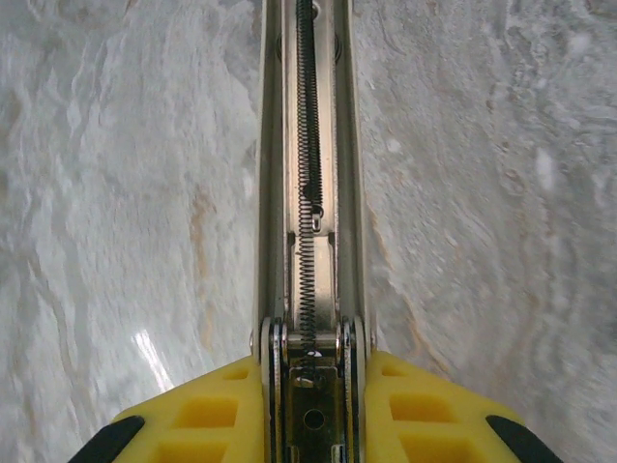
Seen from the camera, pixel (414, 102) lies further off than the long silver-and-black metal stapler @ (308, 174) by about 8.3 inches.
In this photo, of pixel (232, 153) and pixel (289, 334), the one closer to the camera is pixel (289, 334).
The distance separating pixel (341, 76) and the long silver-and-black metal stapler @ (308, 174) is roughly 1.1 inches.
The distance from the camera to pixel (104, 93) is 12.3 inches.
